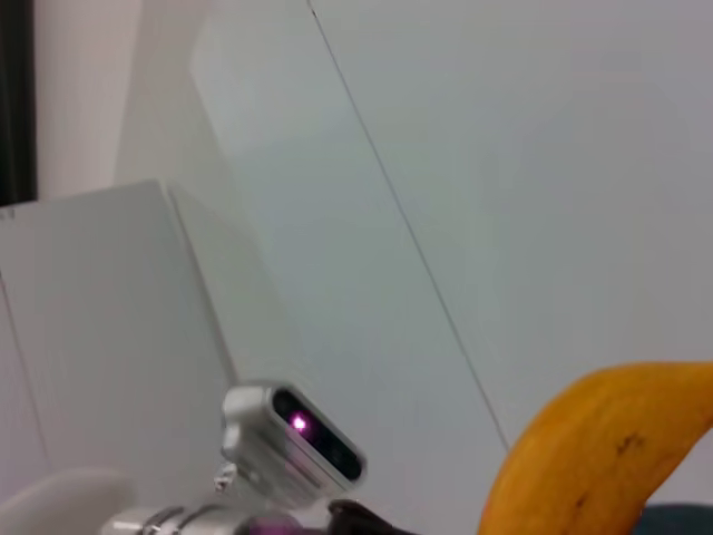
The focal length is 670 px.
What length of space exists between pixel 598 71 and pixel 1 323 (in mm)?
1265

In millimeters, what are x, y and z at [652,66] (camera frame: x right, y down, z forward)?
(165, -116, 388)

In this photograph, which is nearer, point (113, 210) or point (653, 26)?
point (653, 26)

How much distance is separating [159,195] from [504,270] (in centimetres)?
111.3

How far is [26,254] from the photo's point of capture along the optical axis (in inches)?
54.73

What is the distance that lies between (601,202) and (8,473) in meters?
1.19

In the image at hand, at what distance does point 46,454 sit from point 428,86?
1.07 meters

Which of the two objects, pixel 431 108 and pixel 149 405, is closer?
pixel 431 108

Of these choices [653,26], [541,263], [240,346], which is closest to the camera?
[653,26]

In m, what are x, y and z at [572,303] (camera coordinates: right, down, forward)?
(0.158, 0.026, 0.514)

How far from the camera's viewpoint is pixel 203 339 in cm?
141.4

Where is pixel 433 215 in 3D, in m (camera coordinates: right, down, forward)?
(0.065, -0.050, 0.624)

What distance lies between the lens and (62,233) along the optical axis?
4.676ft

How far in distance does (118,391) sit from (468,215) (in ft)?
3.24

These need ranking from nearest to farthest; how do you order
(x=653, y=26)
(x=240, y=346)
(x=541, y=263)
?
(x=653, y=26) → (x=541, y=263) → (x=240, y=346)

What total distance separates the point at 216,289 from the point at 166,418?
0.892ft

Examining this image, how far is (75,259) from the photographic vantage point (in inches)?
55.57

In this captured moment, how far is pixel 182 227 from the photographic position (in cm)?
145.7

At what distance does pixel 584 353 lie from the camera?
1.711 ft

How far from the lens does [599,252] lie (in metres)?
0.47

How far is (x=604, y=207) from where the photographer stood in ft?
1.49

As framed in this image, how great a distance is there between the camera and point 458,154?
1.843 ft

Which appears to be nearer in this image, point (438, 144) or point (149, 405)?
point (438, 144)
